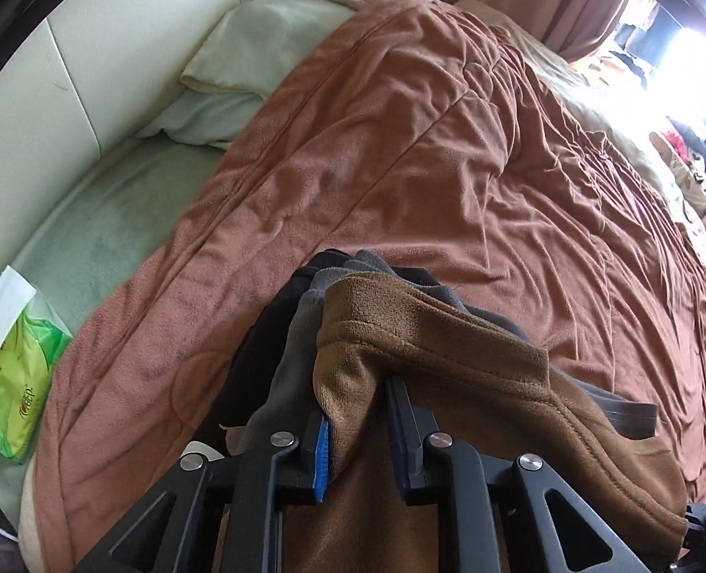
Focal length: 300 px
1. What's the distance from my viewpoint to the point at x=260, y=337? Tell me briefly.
13 cm or so.
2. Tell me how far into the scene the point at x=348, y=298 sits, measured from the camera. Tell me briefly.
Roughly 10 cm.
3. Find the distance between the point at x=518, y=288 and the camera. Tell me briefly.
Estimated at 23 cm.
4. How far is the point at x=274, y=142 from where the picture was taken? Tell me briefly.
21 cm or so.
